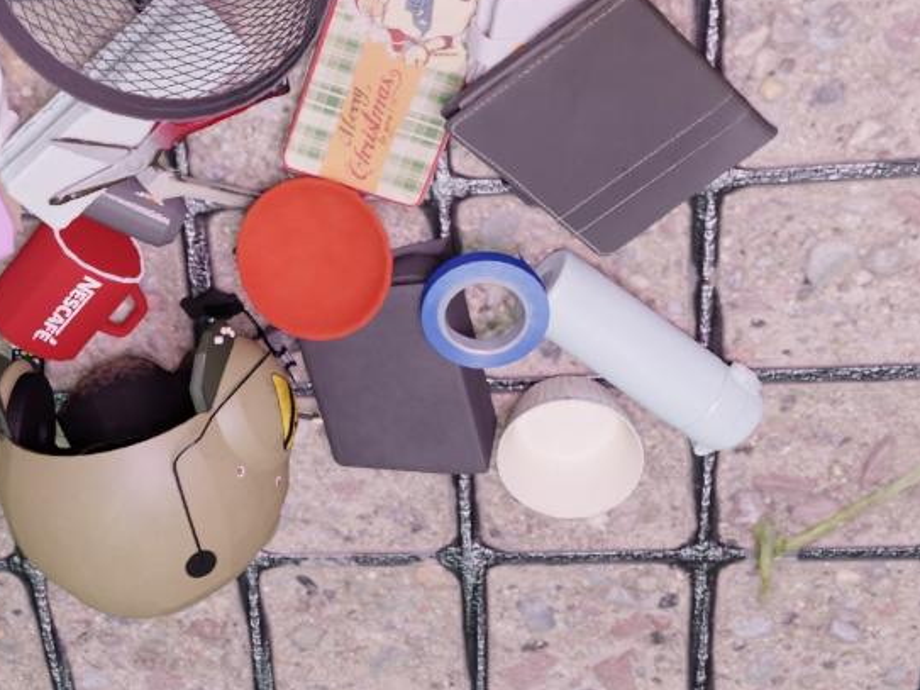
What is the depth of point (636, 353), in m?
1.17
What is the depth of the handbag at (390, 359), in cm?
124.5
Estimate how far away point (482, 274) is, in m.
1.14
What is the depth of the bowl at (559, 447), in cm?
125.3
